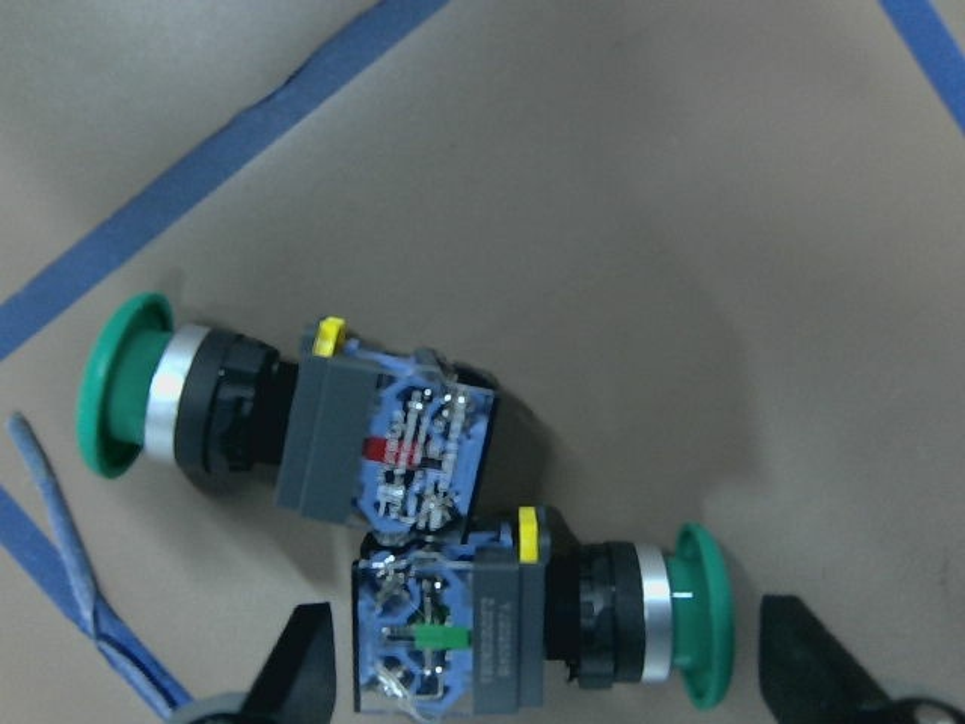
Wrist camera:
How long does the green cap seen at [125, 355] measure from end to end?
~35 mm.
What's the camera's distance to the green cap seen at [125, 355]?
~133 mm.
